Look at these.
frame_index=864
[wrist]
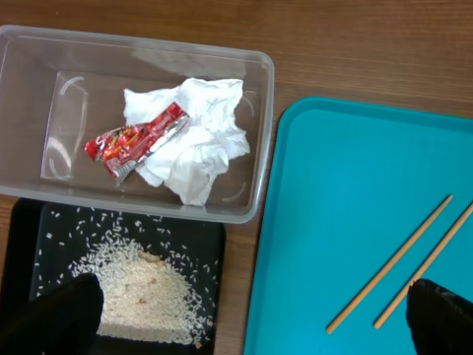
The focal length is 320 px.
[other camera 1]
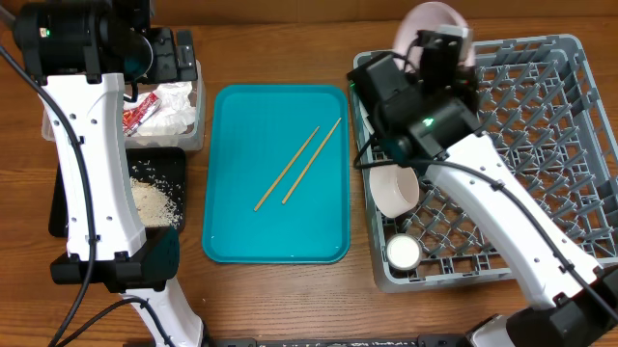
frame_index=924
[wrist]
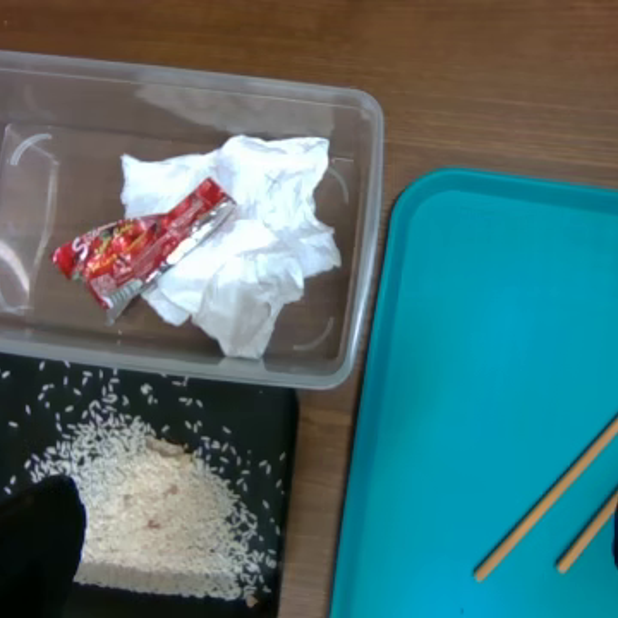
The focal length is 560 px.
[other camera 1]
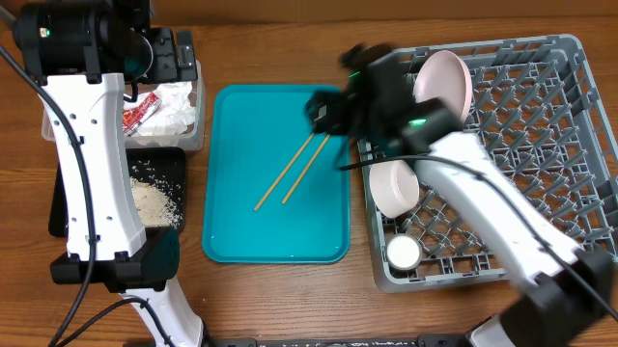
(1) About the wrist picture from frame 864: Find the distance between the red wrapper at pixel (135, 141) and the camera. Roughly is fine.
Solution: 40 cm.
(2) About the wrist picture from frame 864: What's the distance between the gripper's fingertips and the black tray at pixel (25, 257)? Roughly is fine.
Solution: 45 cm.
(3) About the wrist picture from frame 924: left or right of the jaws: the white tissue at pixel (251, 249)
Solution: Left.
